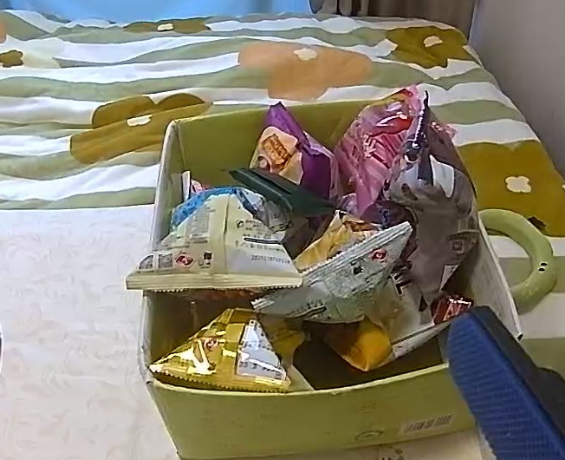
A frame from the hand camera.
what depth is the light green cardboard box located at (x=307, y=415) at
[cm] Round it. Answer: 33 cm.
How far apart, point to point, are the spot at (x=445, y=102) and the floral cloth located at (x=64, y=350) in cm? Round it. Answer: Just about 92 cm.
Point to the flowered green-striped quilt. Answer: (x=47, y=107)
